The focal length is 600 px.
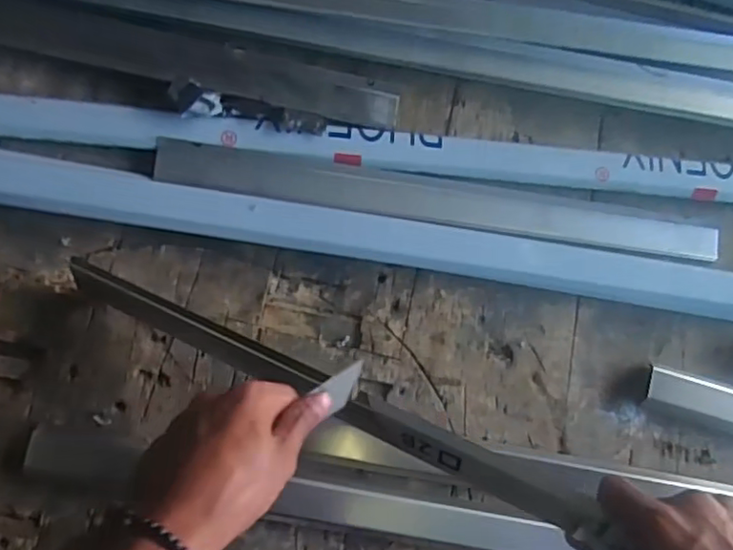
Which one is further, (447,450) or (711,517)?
(447,450)

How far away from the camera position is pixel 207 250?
0.55m

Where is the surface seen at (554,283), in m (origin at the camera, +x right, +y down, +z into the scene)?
(0.180, 0.009, 0.578)

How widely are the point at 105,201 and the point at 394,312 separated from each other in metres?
0.27

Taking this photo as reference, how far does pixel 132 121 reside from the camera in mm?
550

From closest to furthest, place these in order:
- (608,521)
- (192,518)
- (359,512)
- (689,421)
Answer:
(192,518)
(608,521)
(359,512)
(689,421)

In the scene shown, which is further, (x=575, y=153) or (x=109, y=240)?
(x=575, y=153)

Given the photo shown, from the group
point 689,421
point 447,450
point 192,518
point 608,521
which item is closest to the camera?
point 192,518

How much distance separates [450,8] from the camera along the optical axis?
61.2cm

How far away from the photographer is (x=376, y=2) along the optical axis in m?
0.61

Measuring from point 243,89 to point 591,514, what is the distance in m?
0.45

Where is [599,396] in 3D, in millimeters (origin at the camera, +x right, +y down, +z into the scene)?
(222, 116, 565)

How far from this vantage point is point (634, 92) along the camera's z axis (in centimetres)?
61.1

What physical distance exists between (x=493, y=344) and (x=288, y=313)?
0.19 m

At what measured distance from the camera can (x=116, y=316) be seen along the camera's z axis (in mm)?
524

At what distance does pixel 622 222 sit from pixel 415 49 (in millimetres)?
264

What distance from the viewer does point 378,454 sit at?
53.3 centimetres

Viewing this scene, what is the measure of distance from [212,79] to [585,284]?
39.5cm

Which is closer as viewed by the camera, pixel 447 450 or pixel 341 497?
pixel 447 450

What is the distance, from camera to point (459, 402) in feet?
1.78

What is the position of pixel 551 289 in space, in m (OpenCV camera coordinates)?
(0.177, 0.016, 0.579)

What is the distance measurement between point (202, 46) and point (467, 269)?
0.32 metres

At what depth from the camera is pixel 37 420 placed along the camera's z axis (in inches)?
19.79
